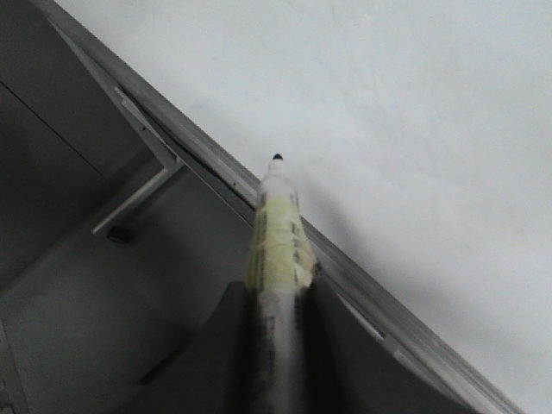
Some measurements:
Question: Pick the farther one: the spot at pixel column 50, row 379 or the spot at pixel column 298, row 84. Answer in a sentence.
Answer: Of the spot at pixel column 50, row 379 and the spot at pixel column 298, row 84, the one with the larger depth is the spot at pixel column 50, row 379.

Question: Pick the farther one: the spot at pixel column 46, row 44 or the spot at pixel column 297, row 23. Answer in a sentence.
Answer: Of the spot at pixel column 46, row 44 and the spot at pixel column 297, row 23, the one with the larger depth is the spot at pixel column 46, row 44.

Question: Pick the farther one: the spot at pixel column 343, row 66 or the spot at pixel column 84, row 114. Answer in a sentence.
Answer: Of the spot at pixel column 343, row 66 and the spot at pixel column 84, row 114, the one with the larger depth is the spot at pixel column 84, row 114.

